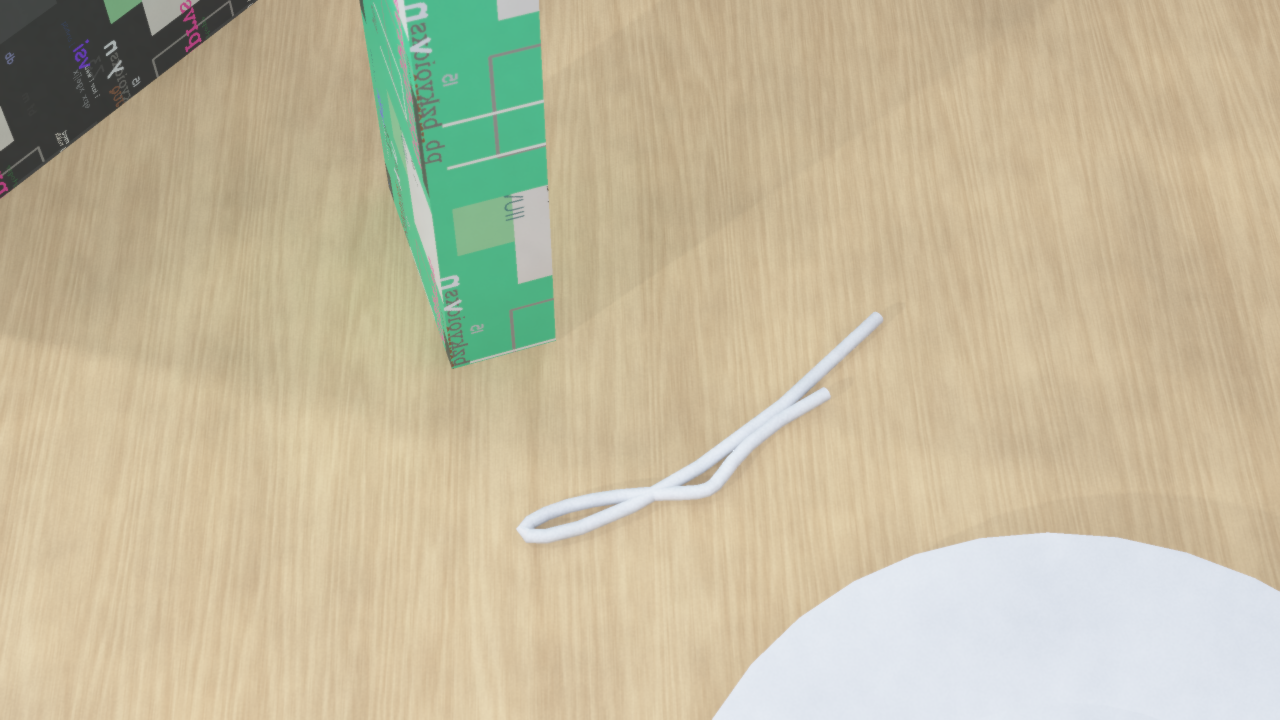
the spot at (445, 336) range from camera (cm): 63
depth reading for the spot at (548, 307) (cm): 63
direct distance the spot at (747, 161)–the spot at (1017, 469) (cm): 16
